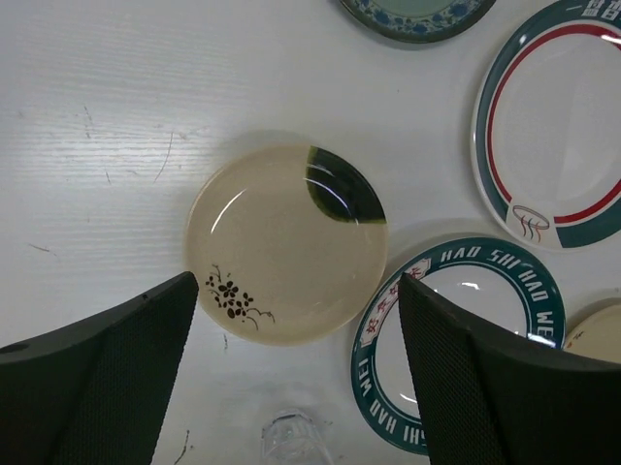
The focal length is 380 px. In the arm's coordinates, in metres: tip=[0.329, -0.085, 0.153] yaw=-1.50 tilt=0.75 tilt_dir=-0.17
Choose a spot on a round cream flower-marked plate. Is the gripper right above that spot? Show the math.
Round cream flower-marked plate: at (287, 232)
Going straight down, the gripper lands at: (263, 228)
Error right in the picture ≈ 0.018 m
Error up in the picture ≈ -0.003 m
Picture right, in the arm's axes = (cos(yaw), sin(yaw)) = (cos(-1.50), sin(-1.50)) = (0.071, -0.997)
Picture up, in the arm's axes = (-sin(yaw), cos(yaw)) = (0.997, 0.071)
Move = error right × picture right + error up × picture up = 0.018 × (0.071, -0.997) + (-0.003) × (0.997, 0.071) = (-0.002, -0.018) m
Target = tip + move = (0.329, -0.085) + (-0.002, -0.018) = (0.327, -0.103) m
Length of the move = √((-0.002)² + (-0.018)²) = 0.018 m
Lined up (within 0.02 m)? 0.018 < 0.02, so yes
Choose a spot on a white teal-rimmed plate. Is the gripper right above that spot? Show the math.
White teal-rimmed plate: at (546, 135)
Going straight down, the gripper lands at: (263, 228)
Error right in the picture ≈ 0.234 m
Error up in the picture ≈ 0.074 m
Picture right, in the arm's axes = (cos(yaw), sin(yaw)) = (cos(-1.50), sin(-1.50)) = (0.071, -0.997)
Picture up, in the arm's axes = (-sin(yaw), cos(yaw)) = (0.997, 0.071)
Move = error right × picture right + error up × picture up = 0.234 × (0.071, -0.997) + 0.074 × (0.997, 0.071) = (0.090, -0.228) m
Target = tip + move = (0.329, -0.085) + (0.090, -0.228) = (0.419, -0.313) m
Length of the move = √(0.090² + (-0.228)²) = 0.245 m
Lined up (within 0.02 m)? 0.245 ≥ 0.02, so no
